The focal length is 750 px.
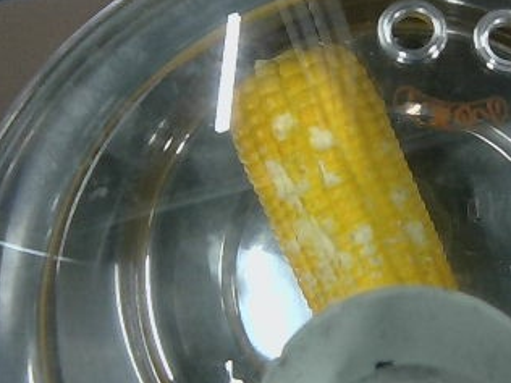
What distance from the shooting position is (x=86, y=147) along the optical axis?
0.691 feet

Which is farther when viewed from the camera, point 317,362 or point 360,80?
point 360,80

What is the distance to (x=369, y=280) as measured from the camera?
0.230 m

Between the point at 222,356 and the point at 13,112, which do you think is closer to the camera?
the point at 13,112

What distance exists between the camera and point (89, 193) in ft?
0.727

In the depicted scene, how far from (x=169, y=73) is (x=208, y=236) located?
85 millimetres

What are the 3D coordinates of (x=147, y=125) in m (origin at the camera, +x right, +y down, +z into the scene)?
(-0.031, -0.019, 0.223)

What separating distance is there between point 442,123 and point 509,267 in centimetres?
6.2

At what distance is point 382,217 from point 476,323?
0.252ft

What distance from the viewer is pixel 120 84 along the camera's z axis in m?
0.204

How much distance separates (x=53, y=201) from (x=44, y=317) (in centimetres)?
3.5

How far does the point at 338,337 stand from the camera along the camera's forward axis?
15.8 cm

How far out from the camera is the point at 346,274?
23.2 centimetres

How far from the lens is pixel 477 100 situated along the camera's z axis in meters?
0.256

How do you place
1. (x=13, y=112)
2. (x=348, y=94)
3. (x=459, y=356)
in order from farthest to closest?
(x=348, y=94) → (x=13, y=112) → (x=459, y=356)

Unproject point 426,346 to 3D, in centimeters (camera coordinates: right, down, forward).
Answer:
(3.5, 3.2, 15.3)

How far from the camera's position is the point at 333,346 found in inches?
6.22

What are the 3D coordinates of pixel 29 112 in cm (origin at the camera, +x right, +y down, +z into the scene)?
(-5.5, -2.0, 19.5)

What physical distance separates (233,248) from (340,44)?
9.6cm

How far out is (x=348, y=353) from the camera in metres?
0.156

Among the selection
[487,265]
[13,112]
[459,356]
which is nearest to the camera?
[459,356]

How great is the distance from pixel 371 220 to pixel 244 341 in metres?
0.089

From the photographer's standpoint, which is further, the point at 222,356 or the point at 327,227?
the point at 222,356
